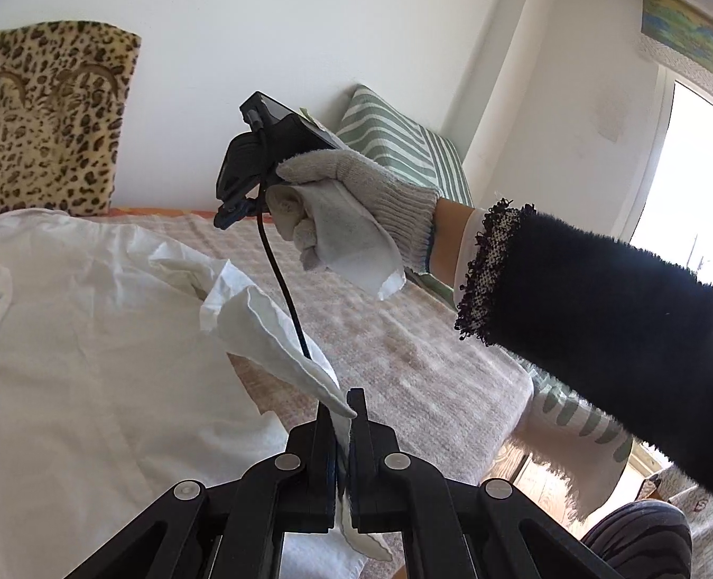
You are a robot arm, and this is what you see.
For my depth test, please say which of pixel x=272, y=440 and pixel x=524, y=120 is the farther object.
Pixel x=524, y=120 is deeper.
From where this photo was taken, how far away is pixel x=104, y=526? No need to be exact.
4 in, roughly.
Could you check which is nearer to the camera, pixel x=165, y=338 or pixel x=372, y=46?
Should be pixel x=165, y=338.
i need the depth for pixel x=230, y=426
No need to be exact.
Roughly 7 in from the viewpoint.
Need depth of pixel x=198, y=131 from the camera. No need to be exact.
Somewhere near 22 in.
